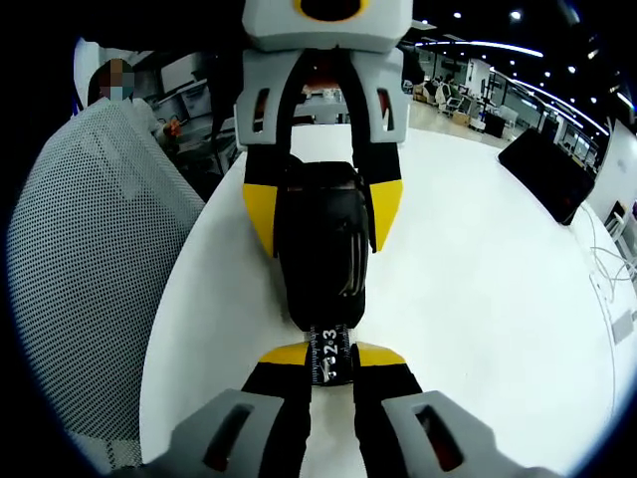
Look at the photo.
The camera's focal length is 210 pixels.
1. At what distance from the camera does the black tape measure near (321,239) appear? Tell me briefly.
It's 9.5 cm away.
2. closer to camera: the blade near (329,358) or point (407,230)? Tell me briefly.
The blade near (329,358) is closer.
3. In this picture, how far from the camera is point (438,127)? Tell me briefly.
About 273.4 cm.
4. Tell me the distance from the viewpoint to point (502,252). Tell me briefly.
17.2 cm, roughly.
5. Is it the case that point (279,339) is closer to the camera than point (340,411)?
no
6. Estimate the camera's range to point (274,199). Tell me briefly.
Around 11.5 cm.
7. How far does the camera sit from point (220,332)? Tell me briefly.
Roughly 13.0 cm.
8. Any idea how far the blade near (329,358) is from the black tape measure near (321,239)? Tell me briefly.
approx 6.5 cm
